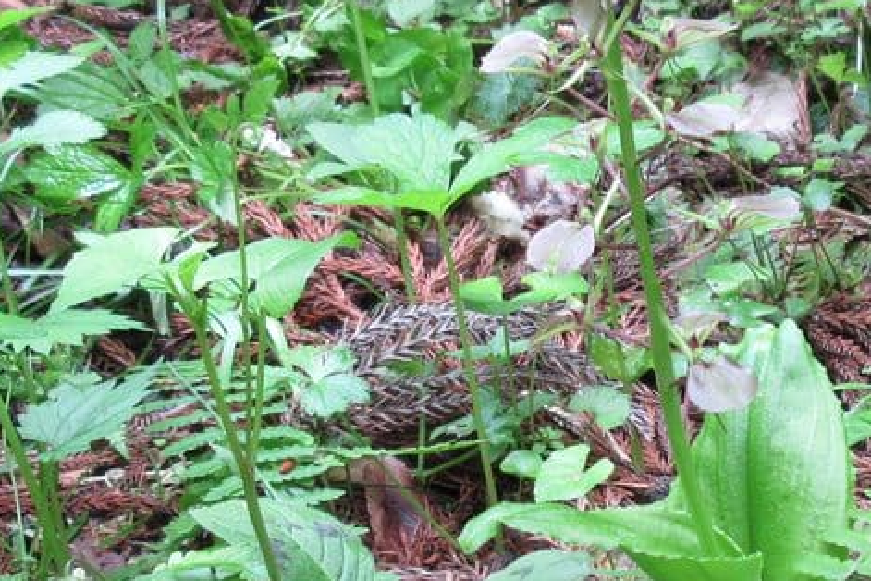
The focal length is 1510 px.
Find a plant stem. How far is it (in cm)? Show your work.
Pixel: (653, 287)
Edges: (607, 34), (707, 548)
Size in pixels = √((707 − 607)² + (548 − 34)²) = 524 px
Physical size ≈ 18.3 cm
Depth = focal length × physical size / size in pixels = 1510 × 18.3 / 524 = 52.7 cm
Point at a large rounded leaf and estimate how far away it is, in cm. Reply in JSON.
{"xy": [777, 459], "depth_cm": 58.2}
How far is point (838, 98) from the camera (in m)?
1.04
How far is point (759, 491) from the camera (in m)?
0.58
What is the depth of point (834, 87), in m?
1.05
